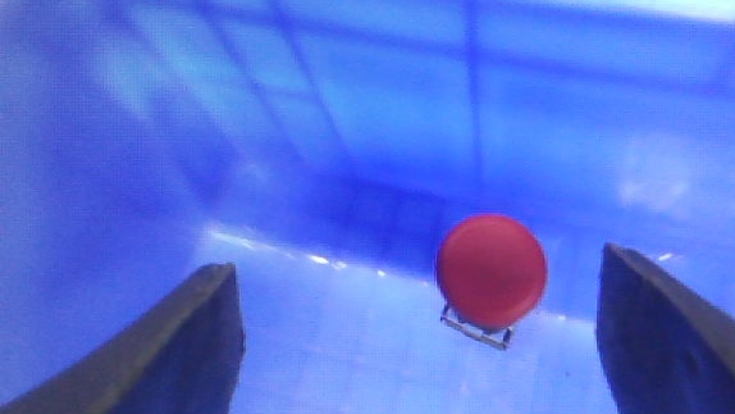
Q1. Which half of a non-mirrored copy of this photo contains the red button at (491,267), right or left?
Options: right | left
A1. right

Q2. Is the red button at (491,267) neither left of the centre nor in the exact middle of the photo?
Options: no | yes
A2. yes

